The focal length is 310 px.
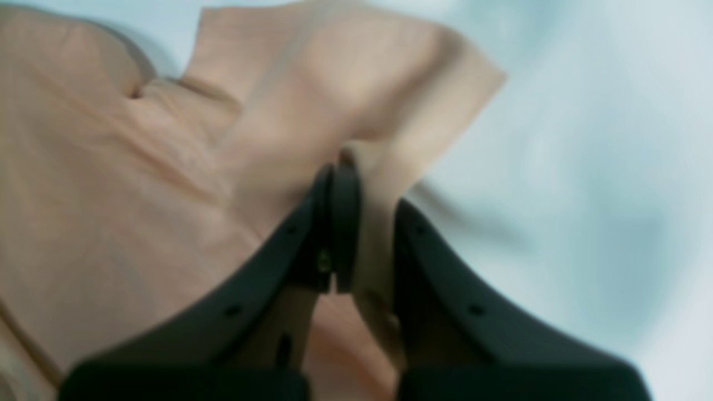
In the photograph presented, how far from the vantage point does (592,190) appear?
0.468 ft

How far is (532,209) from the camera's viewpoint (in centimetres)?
14.7

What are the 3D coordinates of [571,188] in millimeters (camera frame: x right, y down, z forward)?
(102, -6, 144)

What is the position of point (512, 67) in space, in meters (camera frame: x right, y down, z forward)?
(0.076, -0.066, 0.149)

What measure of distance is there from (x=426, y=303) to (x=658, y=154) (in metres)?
0.146

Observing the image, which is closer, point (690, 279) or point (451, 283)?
point (451, 283)

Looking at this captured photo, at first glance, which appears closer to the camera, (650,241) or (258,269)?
(258,269)

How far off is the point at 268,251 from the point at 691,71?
19.7 cm

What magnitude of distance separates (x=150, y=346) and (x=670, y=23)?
22.5 cm

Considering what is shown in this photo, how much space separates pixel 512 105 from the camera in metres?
0.149

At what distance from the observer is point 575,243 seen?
14.4 cm

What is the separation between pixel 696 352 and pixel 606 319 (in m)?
0.040

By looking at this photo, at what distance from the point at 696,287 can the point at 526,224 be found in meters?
0.077

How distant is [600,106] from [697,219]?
65mm

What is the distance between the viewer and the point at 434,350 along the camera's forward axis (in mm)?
69

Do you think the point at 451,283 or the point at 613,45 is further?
the point at 613,45

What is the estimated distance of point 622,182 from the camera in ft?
0.461

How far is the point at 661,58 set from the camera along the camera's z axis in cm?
13.8

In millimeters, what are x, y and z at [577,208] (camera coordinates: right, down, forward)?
(104, 3, 144)

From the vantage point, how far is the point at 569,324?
14.3 centimetres

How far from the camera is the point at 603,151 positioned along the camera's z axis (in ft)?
0.466
